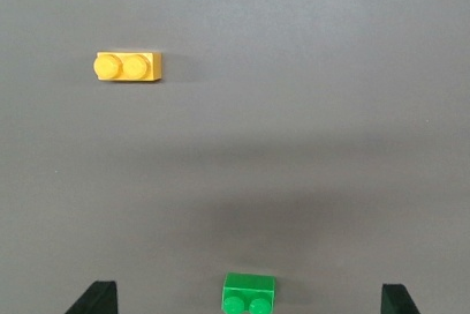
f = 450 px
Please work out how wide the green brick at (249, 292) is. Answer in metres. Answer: About 0.062 m.
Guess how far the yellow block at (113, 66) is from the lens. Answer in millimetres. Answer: About 483 mm.
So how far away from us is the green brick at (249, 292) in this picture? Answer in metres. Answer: About 0.545 m.
